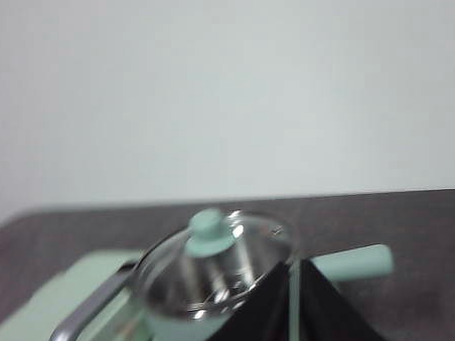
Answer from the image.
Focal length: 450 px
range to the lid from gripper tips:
0.363 m
